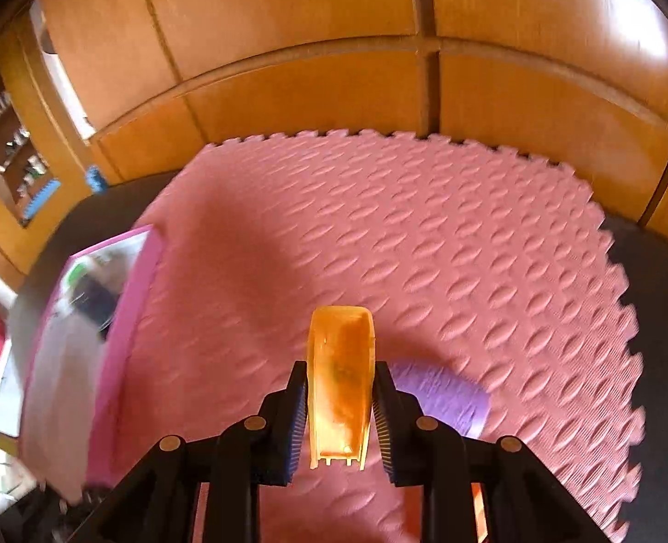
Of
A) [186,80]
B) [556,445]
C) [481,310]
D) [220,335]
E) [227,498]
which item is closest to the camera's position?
[227,498]

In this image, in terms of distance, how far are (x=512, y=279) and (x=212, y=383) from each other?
0.24 meters

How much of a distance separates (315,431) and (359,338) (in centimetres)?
4.3

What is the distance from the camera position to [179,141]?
45.2 cm

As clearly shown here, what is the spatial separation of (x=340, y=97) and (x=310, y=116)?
0.182 ft

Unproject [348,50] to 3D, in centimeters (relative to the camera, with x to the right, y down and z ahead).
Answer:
(1.6, -26.9, 26.6)

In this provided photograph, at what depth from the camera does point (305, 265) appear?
0.23m

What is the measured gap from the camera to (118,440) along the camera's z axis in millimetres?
153

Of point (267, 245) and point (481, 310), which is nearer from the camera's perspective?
point (481, 310)

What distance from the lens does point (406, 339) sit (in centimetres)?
17.6

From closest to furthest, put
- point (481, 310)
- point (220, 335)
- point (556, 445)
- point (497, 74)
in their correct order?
point (556, 445) → point (481, 310) → point (220, 335) → point (497, 74)

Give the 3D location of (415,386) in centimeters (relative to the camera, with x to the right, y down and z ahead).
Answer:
(4.1, 5.8, 13.1)

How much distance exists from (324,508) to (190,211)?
33.0 cm

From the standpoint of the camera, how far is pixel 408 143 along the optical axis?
0.32 metres

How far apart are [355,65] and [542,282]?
0.31 m

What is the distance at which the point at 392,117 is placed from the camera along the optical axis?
0.33 m

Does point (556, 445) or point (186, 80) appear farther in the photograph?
point (186, 80)

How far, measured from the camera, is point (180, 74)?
32.8cm

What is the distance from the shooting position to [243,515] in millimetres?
41

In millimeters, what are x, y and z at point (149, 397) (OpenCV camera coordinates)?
(-151, 98, 177)

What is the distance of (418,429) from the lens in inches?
2.80

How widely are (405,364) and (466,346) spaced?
5.2cm

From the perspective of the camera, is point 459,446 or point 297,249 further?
point 297,249
